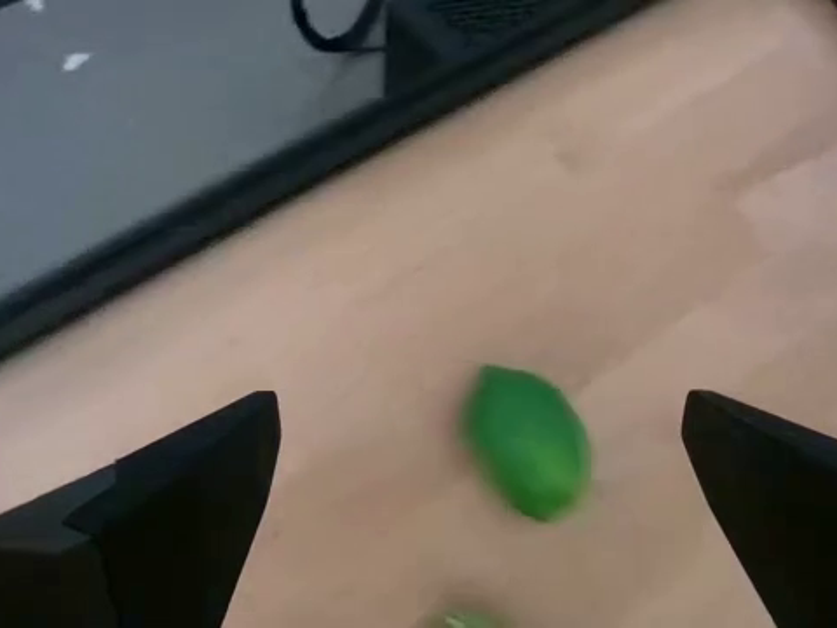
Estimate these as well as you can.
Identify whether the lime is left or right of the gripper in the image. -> Horizontally, the lime is offset from the gripper to the right.
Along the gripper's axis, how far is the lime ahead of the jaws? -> Along where the gripper points, the separation between its tips and the lime is 97 mm.
